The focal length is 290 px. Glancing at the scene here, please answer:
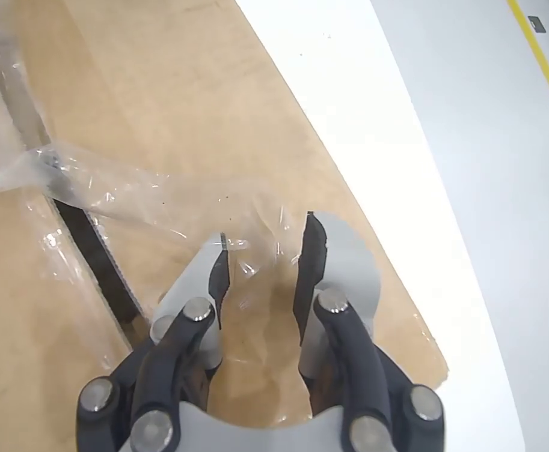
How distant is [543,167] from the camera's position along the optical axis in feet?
4.77

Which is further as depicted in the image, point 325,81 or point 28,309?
point 325,81

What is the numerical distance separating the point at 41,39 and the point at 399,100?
387mm

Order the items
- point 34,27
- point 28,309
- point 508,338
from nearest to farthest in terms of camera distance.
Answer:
1. point 28,309
2. point 34,27
3. point 508,338

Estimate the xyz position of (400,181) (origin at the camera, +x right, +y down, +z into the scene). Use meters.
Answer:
(0.153, -0.055, 0.364)

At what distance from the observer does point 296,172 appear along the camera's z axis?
14.7 centimetres

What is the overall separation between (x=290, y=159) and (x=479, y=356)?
36.9cm

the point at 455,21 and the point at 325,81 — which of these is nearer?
the point at 325,81

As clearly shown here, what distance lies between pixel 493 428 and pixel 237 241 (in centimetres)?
42.4

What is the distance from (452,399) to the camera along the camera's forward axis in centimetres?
32.1

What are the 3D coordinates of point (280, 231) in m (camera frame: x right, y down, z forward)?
(0.001, 0.003, 0.139)

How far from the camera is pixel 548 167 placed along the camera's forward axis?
4.807ft

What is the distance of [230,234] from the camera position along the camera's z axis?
132mm

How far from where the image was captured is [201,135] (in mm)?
139

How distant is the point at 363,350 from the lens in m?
0.07

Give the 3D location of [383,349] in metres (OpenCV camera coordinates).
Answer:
(0.052, 0.061, 0.139)

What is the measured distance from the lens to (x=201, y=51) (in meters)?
0.15

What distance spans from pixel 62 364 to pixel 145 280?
4.4 centimetres

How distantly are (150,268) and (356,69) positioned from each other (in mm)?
381

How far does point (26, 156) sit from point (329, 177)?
0.450 ft

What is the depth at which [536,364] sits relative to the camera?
47.73 inches

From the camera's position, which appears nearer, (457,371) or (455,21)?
(457,371)

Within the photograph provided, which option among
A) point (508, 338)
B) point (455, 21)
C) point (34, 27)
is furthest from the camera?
point (455, 21)
